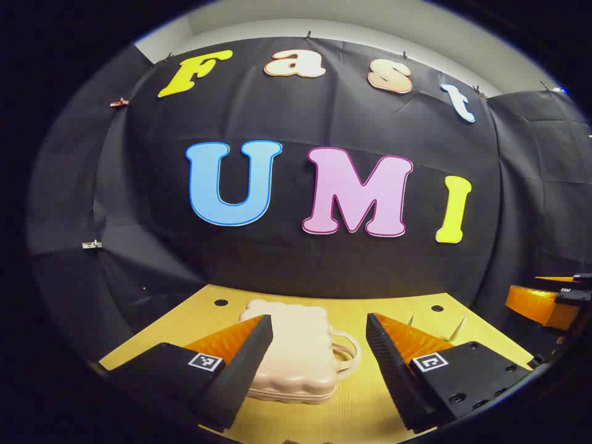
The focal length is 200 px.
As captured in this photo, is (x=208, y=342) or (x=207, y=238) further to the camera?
(x=207, y=238)

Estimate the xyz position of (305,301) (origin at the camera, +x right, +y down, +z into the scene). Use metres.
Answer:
(0.032, 0.360, 0.733)

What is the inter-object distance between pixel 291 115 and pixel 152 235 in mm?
777

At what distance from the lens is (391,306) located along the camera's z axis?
0.65m

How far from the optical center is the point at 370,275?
68.1 cm

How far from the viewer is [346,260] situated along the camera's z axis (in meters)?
0.67

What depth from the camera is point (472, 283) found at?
0.63m

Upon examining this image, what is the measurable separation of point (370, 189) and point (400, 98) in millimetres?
468

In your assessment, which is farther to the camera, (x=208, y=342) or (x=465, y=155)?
(x=465, y=155)

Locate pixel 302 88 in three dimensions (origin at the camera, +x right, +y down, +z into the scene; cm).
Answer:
(0.5, -56.2, 57.6)

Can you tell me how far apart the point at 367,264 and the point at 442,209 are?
38.1cm

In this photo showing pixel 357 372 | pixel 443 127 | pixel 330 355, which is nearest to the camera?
pixel 330 355

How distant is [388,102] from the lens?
562 millimetres

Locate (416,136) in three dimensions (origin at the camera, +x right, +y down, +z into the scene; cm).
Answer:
(43.2, -36.6, 56.5)

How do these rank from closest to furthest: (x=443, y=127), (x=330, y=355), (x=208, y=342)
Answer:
(x=208, y=342) < (x=330, y=355) < (x=443, y=127)

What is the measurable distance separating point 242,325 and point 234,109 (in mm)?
744

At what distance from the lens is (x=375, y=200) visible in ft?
2.00

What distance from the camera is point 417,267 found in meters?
0.65

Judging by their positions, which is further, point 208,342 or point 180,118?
point 180,118

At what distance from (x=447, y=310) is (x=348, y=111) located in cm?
94.7

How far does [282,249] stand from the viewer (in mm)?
674

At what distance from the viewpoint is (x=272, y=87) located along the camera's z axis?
582mm

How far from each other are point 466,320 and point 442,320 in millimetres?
101
